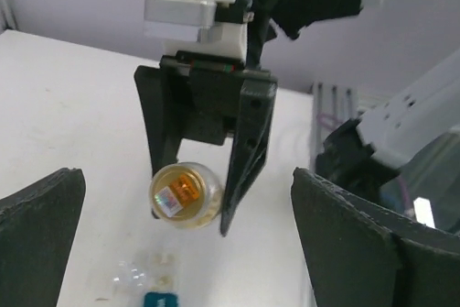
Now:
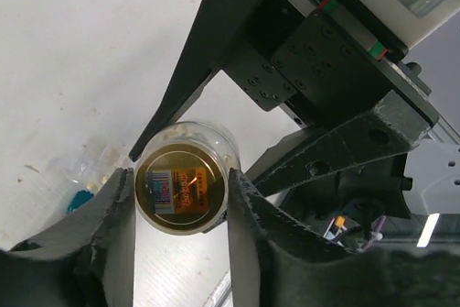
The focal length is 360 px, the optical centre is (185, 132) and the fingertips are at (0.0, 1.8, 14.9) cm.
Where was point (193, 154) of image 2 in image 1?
[174, 171]
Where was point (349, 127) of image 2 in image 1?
[243, 109]
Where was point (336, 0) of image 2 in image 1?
[197, 60]
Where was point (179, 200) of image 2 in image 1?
[180, 198]
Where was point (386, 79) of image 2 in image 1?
[239, 77]
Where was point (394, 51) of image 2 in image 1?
[237, 64]
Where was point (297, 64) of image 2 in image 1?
[207, 101]
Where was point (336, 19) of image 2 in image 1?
[202, 67]
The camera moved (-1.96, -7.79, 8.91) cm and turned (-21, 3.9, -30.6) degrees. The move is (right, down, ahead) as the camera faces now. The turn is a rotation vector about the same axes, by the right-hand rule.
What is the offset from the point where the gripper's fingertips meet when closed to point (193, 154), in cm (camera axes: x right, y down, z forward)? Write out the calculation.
Match in image 1: (174, 171)
Lens distortion: small
With the camera's turn undone = (174, 171) rotated by (21, -3.9, 30.6) degrees = (166, 25)
Disparity in y = 25 - 154 = -129 px
Pixels from centre = 25 - 132 = -107 px
Depth = (focal length · move down - pixels from centre · move ahead) / disparity = (360 · (-7.79) - (-107) · 8.91) / (-129) = (-2804.4 - (-953.37)) / (-129) = -1851.03 / (-129) = 14.3 cm
Right of the camera = (x - centre x) · depth / focal length = (193 - 185) · 14.3 / 360 = 0.3 cm
Down from the camera = (y - centre y) · depth / focal length = (154 - 132) · 14.3 / 360 = 0.9 cm
Offset = (right, down, depth) - fingertips = (0.3, 0.9, 14.3) - (0.0, 1.8, 14.9) = (0.3, -0.9, -0.6) cm
Between the fingers? maybe
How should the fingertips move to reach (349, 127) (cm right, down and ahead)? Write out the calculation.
Match in image 1: (243, 109)
Lens distortion: small
With the camera's turn undone = (243, 109) rotated by (21, -3.9, 30.6) degrees = (263, 5)
Disparity in y = 5 - 127 = -122 px
Pixels from centre = 5 - 132 = -127 px
Depth = (focal length · move down - pixels from centre · move ahead) / disparity = (360 · (-7.79) - (-127) · 8.91) / (-122) = (-2804.4 - (-1131.57)) / (-122) = -1672.83 / (-122) = 13.7 cm
Right of the camera = (x - centre x) · depth / focal length = (349 - 185) · 13.7 / 360 = 6.2 cm
Down from the camera = (y - centre y) · depth / focal length = (127 - 132) · 13.7 / 360 = -0.2 cm
Offset = (right, down, depth) - fingertips = (6.2, -0.2, 13.7) - (0.0, 1.8, 14.9) = (6.2, -2.0, -1.2) cm
Between the fingers? no
